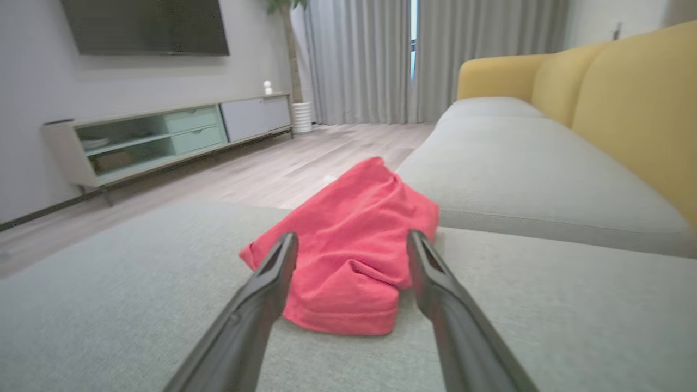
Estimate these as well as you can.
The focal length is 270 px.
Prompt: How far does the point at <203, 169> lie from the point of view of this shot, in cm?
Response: Looks like 218.6 cm.

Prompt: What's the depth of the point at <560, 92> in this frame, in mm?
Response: Approximately 1310 mm.

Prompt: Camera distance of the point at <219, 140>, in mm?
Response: The point at <219, 140> sits about 2177 mm away.

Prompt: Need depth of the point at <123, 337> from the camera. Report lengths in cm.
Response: 23.2 cm from the camera.

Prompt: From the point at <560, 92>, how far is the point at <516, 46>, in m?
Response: Close to 1.900 m.

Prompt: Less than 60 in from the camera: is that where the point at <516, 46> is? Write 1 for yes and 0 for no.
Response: 0

